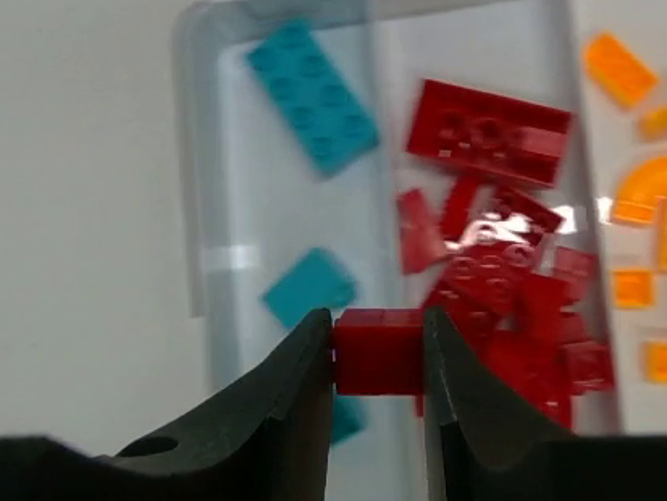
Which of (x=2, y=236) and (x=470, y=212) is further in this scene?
(x=2, y=236)

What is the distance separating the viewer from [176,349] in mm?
313

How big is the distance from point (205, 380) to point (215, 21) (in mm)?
152

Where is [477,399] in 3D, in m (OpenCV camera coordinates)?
(0.020, 0.021, 0.089)

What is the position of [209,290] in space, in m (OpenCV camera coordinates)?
(-0.051, 0.016, 0.271)

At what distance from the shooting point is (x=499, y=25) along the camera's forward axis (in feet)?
0.905

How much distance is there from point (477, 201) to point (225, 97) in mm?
129

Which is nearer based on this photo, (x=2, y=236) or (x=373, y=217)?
(x=373, y=217)

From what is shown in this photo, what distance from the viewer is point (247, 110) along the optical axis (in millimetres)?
303

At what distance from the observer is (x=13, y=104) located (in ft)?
1.117

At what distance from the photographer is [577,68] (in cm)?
26.1

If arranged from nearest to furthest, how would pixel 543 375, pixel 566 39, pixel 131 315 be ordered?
pixel 543 375 < pixel 566 39 < pixel 131 315

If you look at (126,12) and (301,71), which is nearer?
(301,71)

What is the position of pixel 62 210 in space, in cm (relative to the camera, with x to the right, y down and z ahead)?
(-13.4, -2.0, 33.1)

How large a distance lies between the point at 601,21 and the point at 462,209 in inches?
4.12

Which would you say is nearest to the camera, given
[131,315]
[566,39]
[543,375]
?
[543,375]

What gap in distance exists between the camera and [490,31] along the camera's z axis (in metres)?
0.277

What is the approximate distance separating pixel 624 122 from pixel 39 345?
0.968 ft

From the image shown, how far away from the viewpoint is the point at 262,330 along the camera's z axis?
11.64 inches

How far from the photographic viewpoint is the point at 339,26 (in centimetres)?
29.2

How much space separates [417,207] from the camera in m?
0.266

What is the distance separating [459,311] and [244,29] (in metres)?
0.158

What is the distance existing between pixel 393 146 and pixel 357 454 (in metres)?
0.137
